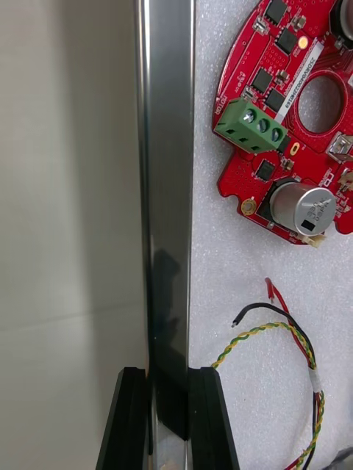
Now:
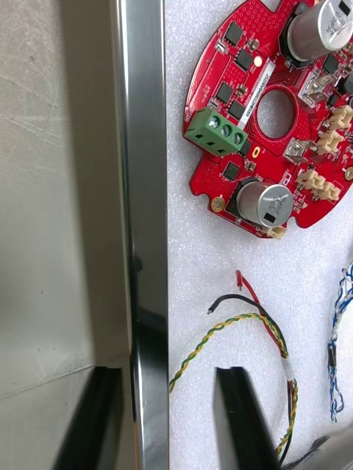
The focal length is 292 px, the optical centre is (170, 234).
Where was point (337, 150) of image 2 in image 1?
out of view
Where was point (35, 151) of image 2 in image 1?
out of view
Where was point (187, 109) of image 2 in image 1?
moved
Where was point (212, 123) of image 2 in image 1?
moved
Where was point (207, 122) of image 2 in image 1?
moved
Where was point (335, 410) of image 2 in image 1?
out of view
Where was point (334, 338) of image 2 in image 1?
out of view
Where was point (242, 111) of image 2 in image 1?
moved
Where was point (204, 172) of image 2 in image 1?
moved
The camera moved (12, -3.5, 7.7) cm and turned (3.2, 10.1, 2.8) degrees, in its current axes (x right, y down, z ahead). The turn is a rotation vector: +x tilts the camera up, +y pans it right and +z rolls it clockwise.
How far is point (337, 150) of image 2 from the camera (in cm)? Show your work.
In image 1: out of view, so can't triangulate
Depth by eye ≈ 12.7 cm
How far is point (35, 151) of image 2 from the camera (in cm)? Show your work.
In image 1: out of view, so can't triangulate
Depth by eye ≈ 8.4 cm
